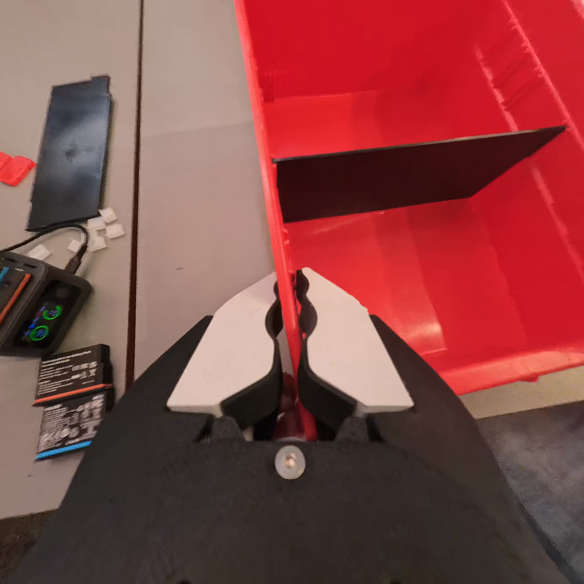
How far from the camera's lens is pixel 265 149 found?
11.4 centimetres

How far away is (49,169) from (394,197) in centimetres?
37.4

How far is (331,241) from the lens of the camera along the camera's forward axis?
21.2cm

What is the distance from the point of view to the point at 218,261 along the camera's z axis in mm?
237

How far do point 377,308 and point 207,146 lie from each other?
25.9 cm

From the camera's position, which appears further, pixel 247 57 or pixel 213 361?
pixel 247 57

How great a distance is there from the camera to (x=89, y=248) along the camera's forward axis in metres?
0.250

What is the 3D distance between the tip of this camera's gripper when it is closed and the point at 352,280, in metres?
0.080

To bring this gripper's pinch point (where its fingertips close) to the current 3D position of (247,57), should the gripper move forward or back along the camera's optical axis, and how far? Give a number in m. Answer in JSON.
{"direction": "back", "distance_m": 0.021}

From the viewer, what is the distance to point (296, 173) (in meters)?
0.151

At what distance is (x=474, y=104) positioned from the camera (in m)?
0.213

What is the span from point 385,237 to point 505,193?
3.86 inches

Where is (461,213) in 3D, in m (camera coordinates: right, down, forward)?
(0.154, -0.071, 0.223)

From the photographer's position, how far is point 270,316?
0.310ft

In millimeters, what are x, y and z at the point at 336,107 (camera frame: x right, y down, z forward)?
(44, -182, 242)

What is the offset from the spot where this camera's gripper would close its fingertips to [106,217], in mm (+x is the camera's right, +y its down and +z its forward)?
(-195, -68, 114)

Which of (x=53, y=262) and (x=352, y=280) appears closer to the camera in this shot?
(x=352, y=280)

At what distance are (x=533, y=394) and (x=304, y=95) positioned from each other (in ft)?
1.091

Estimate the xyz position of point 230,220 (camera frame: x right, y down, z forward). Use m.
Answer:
(-0.063, -0.073, 0.250)

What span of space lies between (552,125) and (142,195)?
1.140 feet

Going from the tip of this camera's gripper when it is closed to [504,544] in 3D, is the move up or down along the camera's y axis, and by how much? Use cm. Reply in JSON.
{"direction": "down", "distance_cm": 5.1}

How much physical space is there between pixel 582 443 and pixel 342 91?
386mm

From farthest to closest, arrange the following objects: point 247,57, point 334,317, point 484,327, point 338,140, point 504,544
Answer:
point 338,140, point 484,327, point 247,57, point 334,317, point 504,544

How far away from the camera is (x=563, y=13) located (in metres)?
0.154

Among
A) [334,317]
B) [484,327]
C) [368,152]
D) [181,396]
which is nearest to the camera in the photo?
[181,396]

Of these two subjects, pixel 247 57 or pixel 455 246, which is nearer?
pixel 247 57

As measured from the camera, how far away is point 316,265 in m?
0.205
